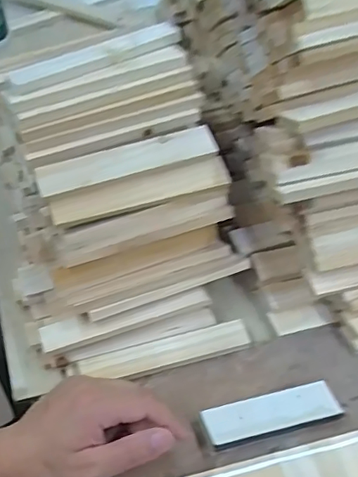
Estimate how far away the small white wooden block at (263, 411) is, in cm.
45.4
